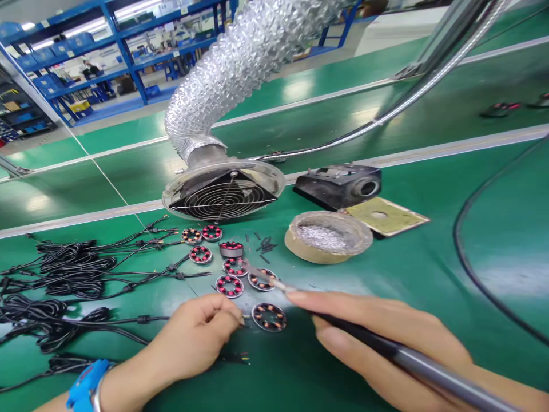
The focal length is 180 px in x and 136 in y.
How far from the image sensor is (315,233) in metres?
0.355

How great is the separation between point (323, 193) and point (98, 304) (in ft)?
1.607

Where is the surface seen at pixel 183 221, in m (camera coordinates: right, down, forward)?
(-0.162, 0.040, 0.334)

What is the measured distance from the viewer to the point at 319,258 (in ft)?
1.002

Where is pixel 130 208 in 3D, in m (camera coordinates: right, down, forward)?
(-0.311, 0.008, 0.343)

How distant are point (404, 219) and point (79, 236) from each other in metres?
0.585

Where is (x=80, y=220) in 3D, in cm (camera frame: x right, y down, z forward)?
(-43.3, 4.6, 28.9)

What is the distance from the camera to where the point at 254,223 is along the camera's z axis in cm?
36.0

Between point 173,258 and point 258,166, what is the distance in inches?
9.04

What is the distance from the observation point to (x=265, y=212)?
38.2 cm

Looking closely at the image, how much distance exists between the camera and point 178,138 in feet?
1.006

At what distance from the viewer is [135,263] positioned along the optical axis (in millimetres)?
254

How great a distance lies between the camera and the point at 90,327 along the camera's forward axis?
16.6 centimetres

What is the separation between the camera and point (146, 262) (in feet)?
0.853

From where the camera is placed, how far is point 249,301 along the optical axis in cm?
26.2
